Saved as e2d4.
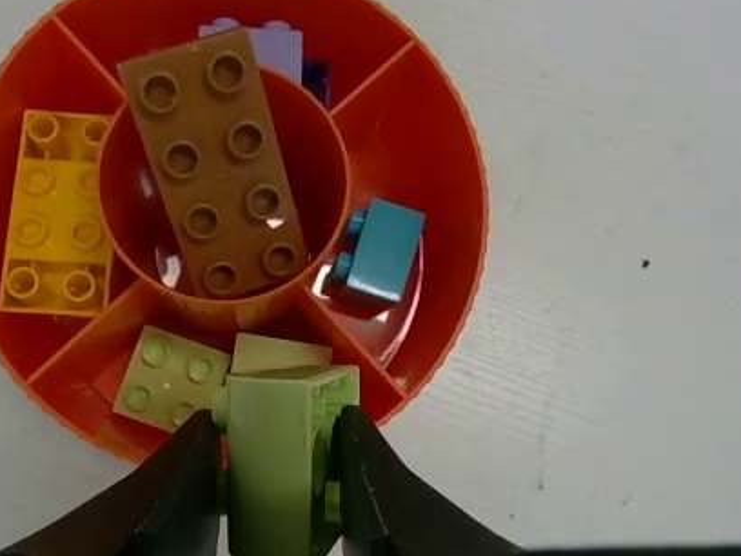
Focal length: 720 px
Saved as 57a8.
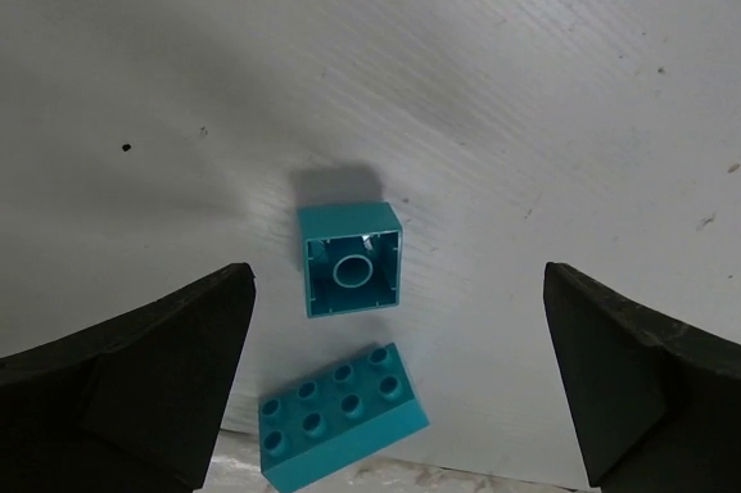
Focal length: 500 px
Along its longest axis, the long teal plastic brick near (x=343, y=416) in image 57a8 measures 0.061 m.
